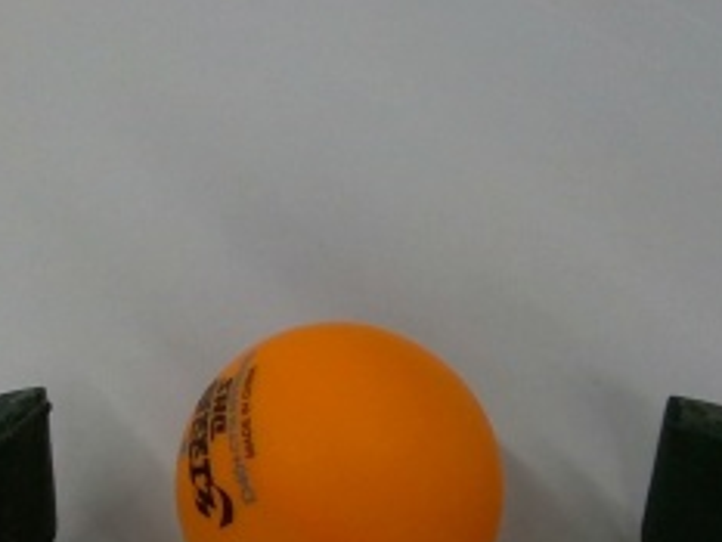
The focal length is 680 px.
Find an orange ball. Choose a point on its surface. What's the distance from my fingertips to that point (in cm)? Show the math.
Where the fingertips would meet: pixel (334, 407), depth ≈ 11.2 cm
Orange ball: pixel (339, 463), depth ≈ 7.0 cm
Ahead = object depth − fingertip depth = 7.0 − 11.2 = -4.2 cm
Right of the fingertips ≈ -0.3 cm
Down from the fingertips ≈ 0.3 cm
Distance = √(ahead² + right² + down²) = √((-4.2)² + (-0.3)² + 0.3²) = 4.2 cm
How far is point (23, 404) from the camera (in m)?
0.08
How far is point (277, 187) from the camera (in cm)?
13.2
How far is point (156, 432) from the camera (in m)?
0.11
